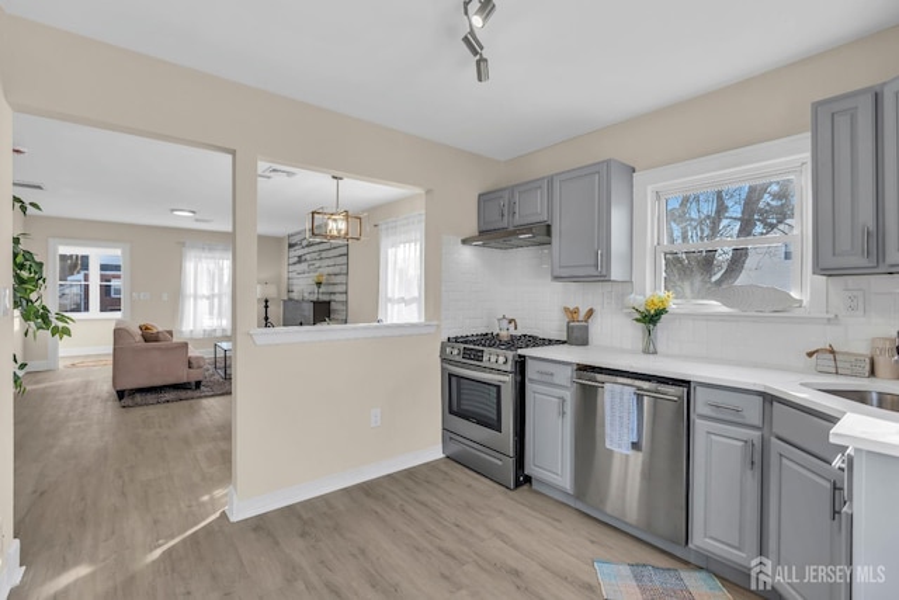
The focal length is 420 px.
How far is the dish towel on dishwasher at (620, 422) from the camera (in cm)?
228.5
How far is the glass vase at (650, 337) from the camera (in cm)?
274.4
